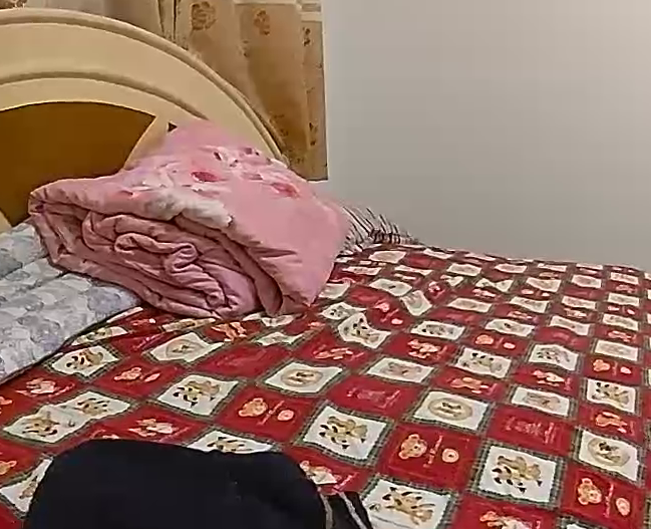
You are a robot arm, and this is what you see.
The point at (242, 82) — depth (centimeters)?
about 169.0 centimeters
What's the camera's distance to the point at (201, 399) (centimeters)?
about 69.6 centimeters
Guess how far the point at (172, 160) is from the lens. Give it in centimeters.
about 116.6 centimeters
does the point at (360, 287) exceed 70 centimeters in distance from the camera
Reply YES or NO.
YES
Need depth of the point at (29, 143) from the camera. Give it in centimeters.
about 102.4 centimeters
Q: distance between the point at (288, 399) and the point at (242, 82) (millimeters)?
about 1209 millimeters
